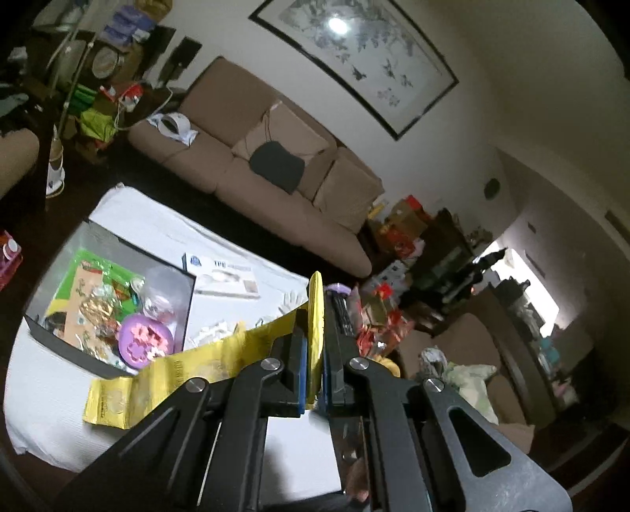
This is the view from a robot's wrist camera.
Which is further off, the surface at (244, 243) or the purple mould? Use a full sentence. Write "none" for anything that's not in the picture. Between the surface at (244, 243) and the purple mould, the greater distance from the camera belongs to the surface at (244, 243).
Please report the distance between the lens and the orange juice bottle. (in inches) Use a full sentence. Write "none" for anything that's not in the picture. none
